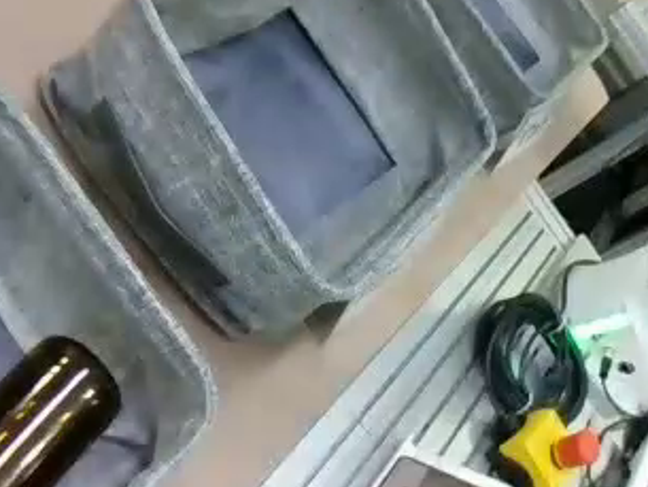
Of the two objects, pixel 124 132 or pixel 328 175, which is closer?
pixel 124 132

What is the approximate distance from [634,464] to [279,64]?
0.646m

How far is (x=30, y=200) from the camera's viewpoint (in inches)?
15.22

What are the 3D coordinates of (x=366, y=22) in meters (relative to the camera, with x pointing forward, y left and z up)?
(0.633, -0.032, 0.187)

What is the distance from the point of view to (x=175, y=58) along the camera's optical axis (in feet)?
1.284

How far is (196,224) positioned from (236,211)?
0.098ft

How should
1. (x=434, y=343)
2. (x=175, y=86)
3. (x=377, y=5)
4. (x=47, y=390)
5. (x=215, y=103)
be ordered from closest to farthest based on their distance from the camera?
1. (x=47, y=390)
2. (x=175, y=86)
3. (x=215, y=103)
4. (x=377, y=5)
5. (x=434, y=343)

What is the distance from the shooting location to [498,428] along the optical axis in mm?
795

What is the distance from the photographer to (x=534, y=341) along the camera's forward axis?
0.877 metres

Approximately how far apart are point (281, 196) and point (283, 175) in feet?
0.065

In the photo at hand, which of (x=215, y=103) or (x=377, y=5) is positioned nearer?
(x=215, y=103)

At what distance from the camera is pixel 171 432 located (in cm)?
38.3

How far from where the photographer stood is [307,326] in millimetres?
524

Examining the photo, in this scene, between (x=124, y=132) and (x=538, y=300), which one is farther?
(x=538, y=300)

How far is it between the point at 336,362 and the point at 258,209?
160 millimetres

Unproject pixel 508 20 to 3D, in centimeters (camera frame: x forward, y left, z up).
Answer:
(90.8, -21.9, 28.0)

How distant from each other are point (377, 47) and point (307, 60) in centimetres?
6.0

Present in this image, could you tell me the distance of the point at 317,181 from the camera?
582 millimetres

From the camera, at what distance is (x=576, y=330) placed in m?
0.908

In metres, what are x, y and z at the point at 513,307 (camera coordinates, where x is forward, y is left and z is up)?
(0.857, -0.215, -0.071)

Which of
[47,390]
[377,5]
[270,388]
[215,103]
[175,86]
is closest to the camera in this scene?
[47,390]

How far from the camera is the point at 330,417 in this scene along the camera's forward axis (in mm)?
674

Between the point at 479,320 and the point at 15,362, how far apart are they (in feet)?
1.898
